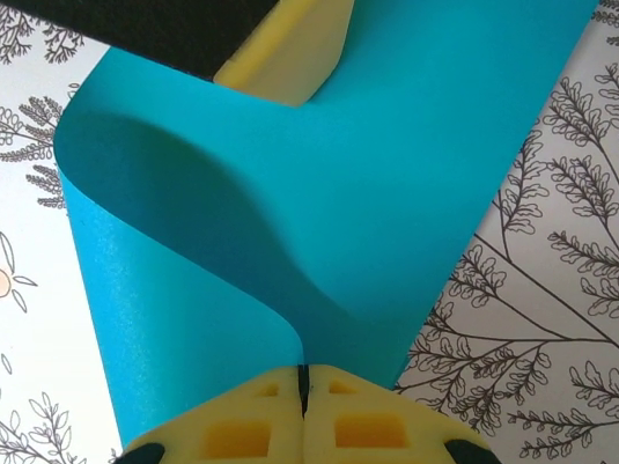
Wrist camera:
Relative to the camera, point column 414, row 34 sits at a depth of 102 mm.
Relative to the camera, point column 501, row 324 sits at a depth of 103 mm.
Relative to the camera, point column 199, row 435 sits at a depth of 67 mm.
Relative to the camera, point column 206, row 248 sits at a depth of 105 mm.
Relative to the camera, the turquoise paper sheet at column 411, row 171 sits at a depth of 103 mm.
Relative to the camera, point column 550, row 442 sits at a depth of 102 mm.
